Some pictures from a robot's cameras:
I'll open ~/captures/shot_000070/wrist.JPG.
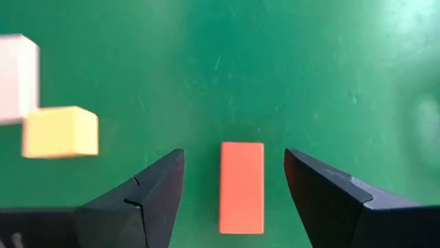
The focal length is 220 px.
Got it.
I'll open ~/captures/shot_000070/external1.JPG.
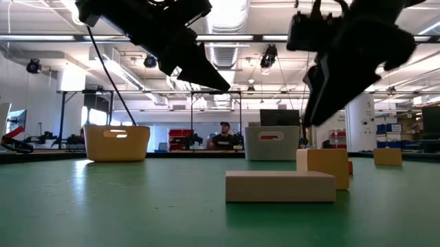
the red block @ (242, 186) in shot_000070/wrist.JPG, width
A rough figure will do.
Roughly 3 centimeters.
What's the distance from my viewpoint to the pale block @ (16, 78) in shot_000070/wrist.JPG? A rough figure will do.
Roughly 15 centimeters.
